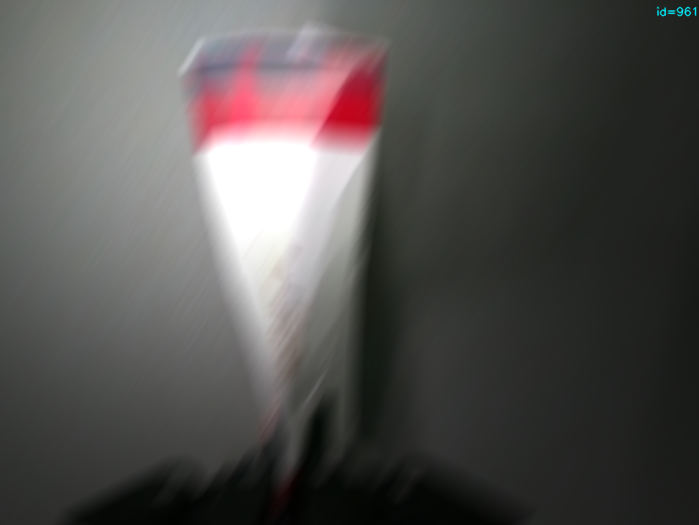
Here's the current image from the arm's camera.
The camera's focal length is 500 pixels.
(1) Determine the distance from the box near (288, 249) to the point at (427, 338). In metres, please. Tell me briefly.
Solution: That's roughly 0.125 m.
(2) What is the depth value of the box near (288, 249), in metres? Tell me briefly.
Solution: About 0.112 m from the camera.
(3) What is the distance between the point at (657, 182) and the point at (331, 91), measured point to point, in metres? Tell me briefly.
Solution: Around 0.171 m, point to point.
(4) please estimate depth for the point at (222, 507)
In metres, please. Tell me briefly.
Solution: 0.096 m or so.
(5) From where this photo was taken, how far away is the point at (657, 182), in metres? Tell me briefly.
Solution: 0.212 m, roughly.
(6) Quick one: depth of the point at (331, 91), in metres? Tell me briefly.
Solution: I'd estimate 0.107 m.
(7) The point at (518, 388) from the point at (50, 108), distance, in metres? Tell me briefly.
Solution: approx 0.235 m
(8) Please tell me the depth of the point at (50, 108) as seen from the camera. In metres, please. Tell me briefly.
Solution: The point at (50, 108) sits about 0.199 m away.
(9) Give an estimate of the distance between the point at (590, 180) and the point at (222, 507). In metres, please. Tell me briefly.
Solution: Roughly 0.190 m in a straight line.
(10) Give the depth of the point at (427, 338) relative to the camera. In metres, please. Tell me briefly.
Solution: Estimated at 0.221 m.
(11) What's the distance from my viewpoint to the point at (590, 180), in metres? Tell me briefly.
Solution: It's roughly 0.211 m from the lens.
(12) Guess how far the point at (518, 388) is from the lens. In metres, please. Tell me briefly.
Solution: It's 0.227 m away.
